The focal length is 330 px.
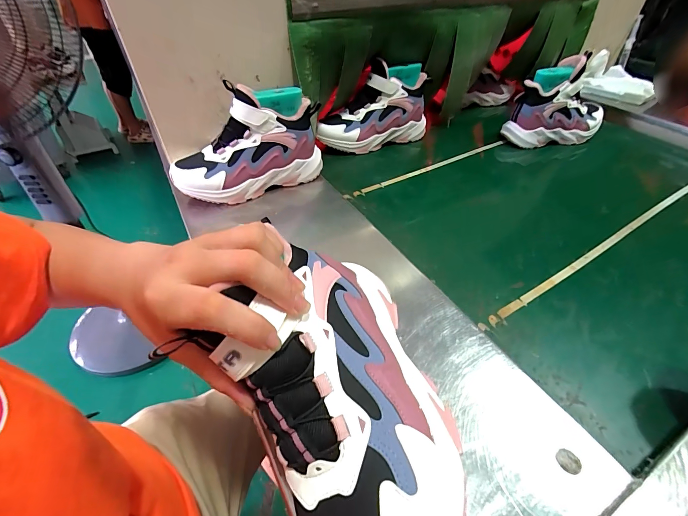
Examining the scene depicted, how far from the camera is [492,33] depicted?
687mm

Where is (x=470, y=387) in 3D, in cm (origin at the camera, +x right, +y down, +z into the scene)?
(11.5, 11.8, 30.1)

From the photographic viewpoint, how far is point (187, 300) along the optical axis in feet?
0.555

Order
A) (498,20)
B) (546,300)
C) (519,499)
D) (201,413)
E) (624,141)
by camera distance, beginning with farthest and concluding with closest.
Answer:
(624,141) > (498,20) > (201,413) > (546,300) > (519,499)

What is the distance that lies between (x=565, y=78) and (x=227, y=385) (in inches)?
32.14

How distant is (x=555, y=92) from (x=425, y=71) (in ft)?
0.868

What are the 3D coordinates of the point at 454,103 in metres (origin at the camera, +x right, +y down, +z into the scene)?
(0.255, -0.359, 0.769)

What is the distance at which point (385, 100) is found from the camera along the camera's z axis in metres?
0.671

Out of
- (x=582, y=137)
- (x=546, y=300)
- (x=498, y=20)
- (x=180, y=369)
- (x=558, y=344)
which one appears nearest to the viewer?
(x=558, y=344)

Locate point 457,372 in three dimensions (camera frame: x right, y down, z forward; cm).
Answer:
(10.7, 10.7, 31.1)

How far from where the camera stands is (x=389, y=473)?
178 millimetres

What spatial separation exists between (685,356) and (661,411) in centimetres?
9.2

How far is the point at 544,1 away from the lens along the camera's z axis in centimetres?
71.4

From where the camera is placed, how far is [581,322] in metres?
0.390

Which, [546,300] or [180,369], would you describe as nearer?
[546,300]

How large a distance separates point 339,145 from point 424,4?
11.00 inches

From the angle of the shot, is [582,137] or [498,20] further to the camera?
[582,137]

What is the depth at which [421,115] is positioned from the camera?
0.722m

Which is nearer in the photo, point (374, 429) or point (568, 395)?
point (374, 429)

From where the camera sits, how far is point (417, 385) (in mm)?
224

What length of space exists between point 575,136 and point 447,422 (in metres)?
0.785

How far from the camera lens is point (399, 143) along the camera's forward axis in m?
0.727

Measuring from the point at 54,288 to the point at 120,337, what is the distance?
3.608 feet
